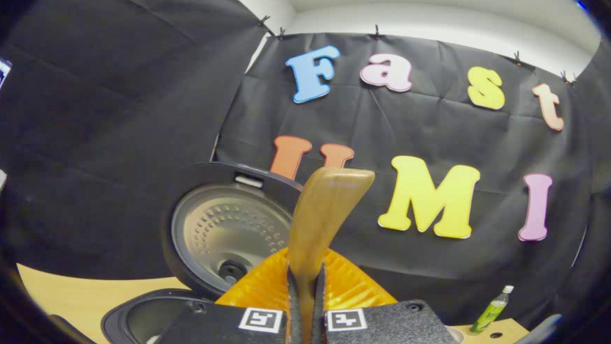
- Which one is more in the foreground, the spot at pixel (x=211, y=97) or the spot at pixel (x=427, y=33)?
- The spot at pixel (x=211, y=97) is closer.
- What's the distance from my viewpoint to the spot at pixel (x=384, y=75)?
- The depth is 86.6 centimeters.
- the camera and the spot at pixel (x=409, y=139) more than 50 centimeters apart? Yes or no?
- Yes.
